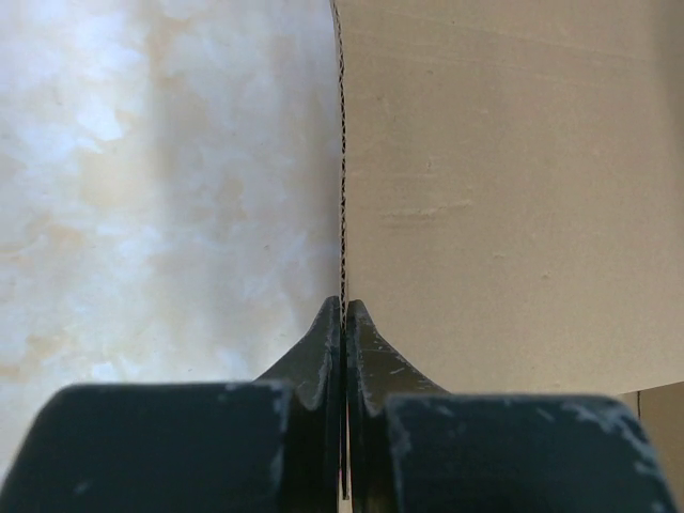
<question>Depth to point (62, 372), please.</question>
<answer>8.3in</answer>
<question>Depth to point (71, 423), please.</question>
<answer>1.3in</answer>
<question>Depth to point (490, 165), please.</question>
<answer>8.9in</answer>
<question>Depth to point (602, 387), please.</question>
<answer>9.8in</answer>
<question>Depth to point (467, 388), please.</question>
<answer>9.0in</answer>
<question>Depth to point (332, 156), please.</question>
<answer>9.5in</answer>
